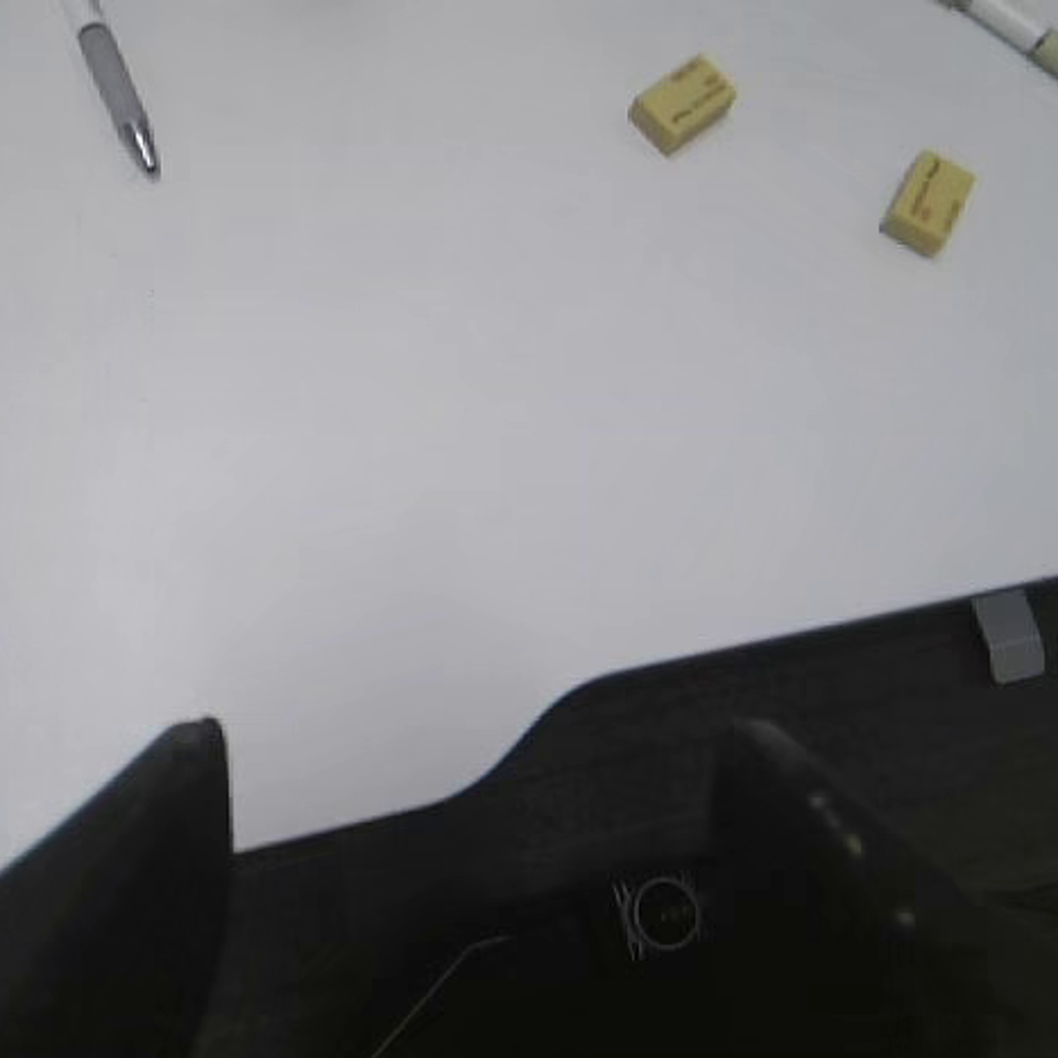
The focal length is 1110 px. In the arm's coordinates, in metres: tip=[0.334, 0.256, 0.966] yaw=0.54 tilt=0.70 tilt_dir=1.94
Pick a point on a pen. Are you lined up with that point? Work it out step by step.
Pen: pixel (1041, 35)
Where the gripper would land, going straight down: (299, 867)
Gap right in the image ≈ 0.247 m
Gap up in the image ≈ 0.295 m
Image right, in the arm's axes = (cos(yaw), sin(yaw)) = (cos(0.54), sin(0.54)) = (0.858, 0.514)
Image up, in the arm's axes = (-sin(yaw), cos(yaw)) = (-0.514, 0.858)
Move = gap right × image right + gap up × image up = 0.247 × (0.858, 0.514) + 0.295 × (-0.514, 0.858) = (0.060, 0.380) m
Target = tip + move = (0.334, 0.256) + (0.060, 0.380) = (0.394, 0.636) m
Distance to move = √(0.060² + 0.380²) = 0.385 m
Lined up (within 0.02 m)? 0.385 ≥ 0.02, so no
